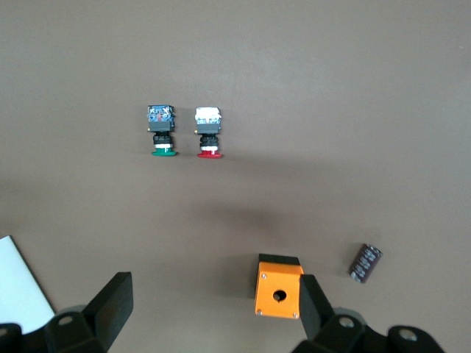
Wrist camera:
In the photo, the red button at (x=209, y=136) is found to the left of the gripper.
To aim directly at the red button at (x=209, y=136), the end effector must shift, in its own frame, up.
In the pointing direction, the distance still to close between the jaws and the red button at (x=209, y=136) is 0.29 m.
